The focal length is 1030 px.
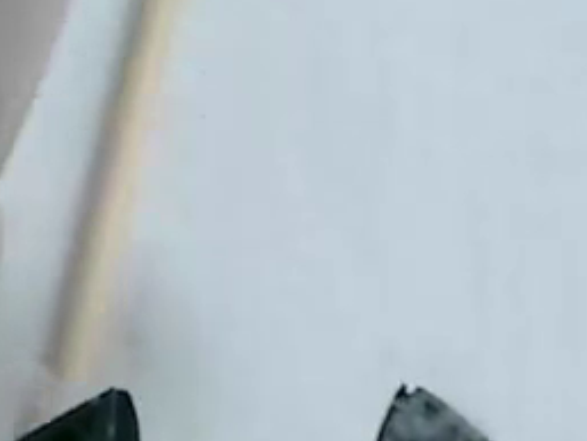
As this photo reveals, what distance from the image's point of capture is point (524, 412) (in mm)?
178

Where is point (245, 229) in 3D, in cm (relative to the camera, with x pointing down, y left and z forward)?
(0.1, 0.8, 16.9)

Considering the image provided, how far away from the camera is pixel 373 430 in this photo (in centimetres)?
16.6

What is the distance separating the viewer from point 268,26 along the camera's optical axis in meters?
0.185

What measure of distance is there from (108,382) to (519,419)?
0.233ft

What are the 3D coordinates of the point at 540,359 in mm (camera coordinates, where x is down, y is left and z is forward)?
(24, -42, 183)

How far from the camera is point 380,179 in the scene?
0.601ft

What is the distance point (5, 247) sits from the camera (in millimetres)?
152

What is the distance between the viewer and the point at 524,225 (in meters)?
0.192

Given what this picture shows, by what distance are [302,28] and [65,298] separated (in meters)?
0.068

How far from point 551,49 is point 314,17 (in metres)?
0.050

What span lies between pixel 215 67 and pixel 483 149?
0.171ft

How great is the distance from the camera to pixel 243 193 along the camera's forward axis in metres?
0.172

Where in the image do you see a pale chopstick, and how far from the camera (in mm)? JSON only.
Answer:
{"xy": [133, 71], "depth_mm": 172}

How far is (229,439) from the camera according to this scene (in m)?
0.156
